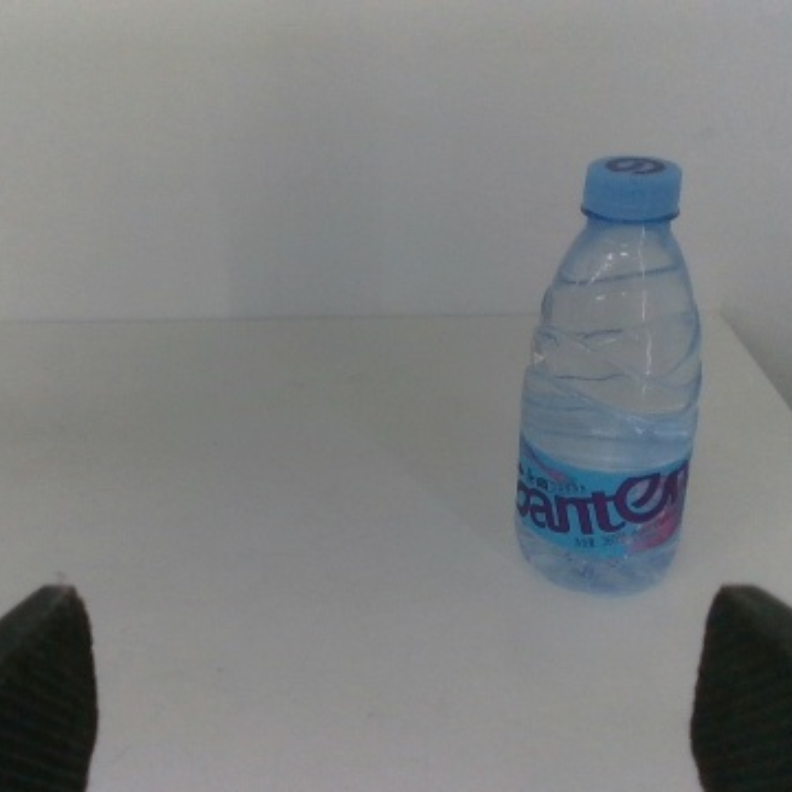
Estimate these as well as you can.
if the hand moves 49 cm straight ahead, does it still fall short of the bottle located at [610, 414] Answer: no
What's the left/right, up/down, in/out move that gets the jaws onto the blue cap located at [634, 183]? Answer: right by 9 cm / up by 3 cm / forward by 24 cm
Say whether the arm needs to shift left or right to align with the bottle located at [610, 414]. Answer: right
